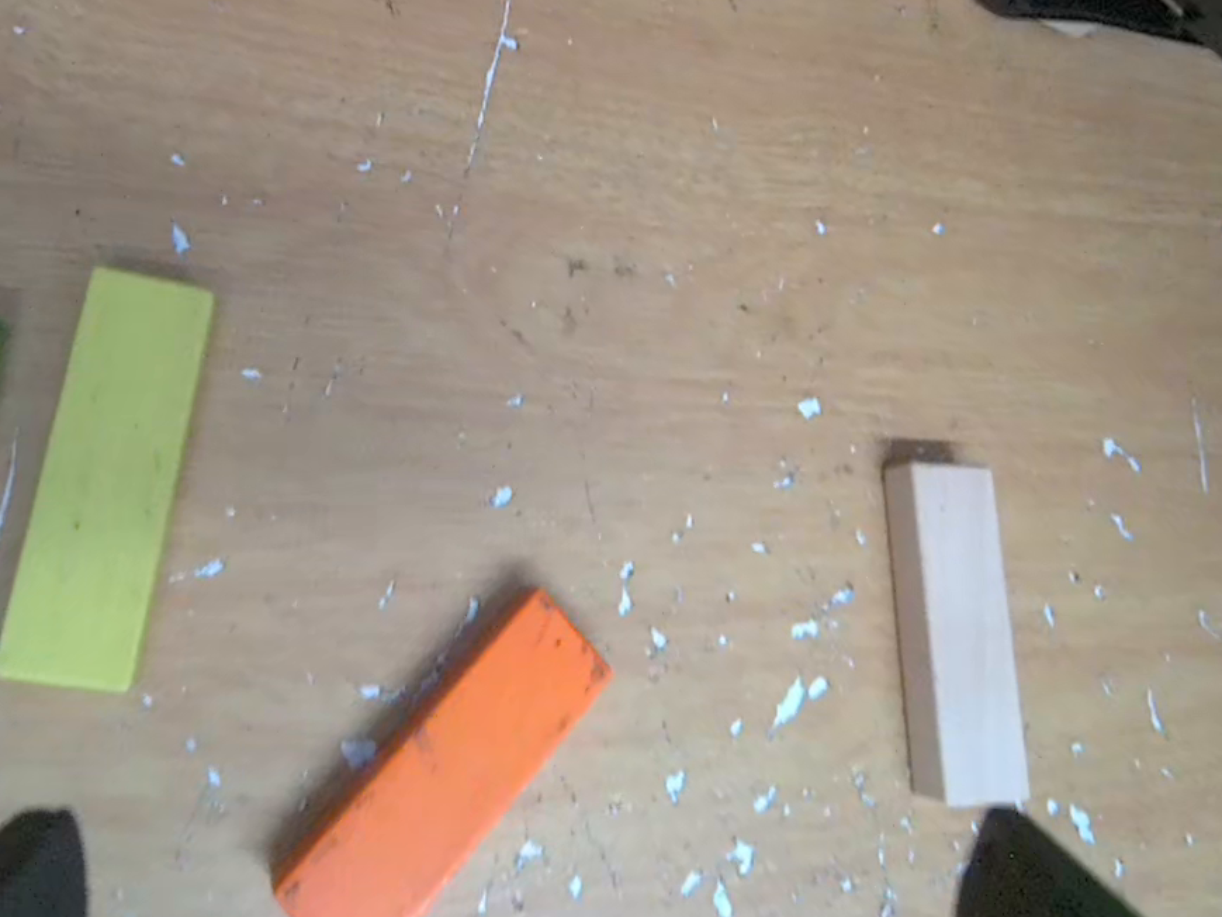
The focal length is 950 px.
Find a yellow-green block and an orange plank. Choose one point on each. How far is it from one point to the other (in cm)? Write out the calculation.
Yellow-green block: at (68, 639), depth ≈ 20.9 cm
Orange plank: at (387, 850), depth ≈ 21.8 cm
Difference across the image ≈ 8.5 cm
Depth difference = 21.8 - 20.9 = 0.9 cm
Straight-line distance = √(difference across the image² + depth difference²) = √(8.5² + 0.9²) = 8.5 cm
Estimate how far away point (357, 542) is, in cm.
24.5
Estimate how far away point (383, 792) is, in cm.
22.1
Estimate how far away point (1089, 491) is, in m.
0.319
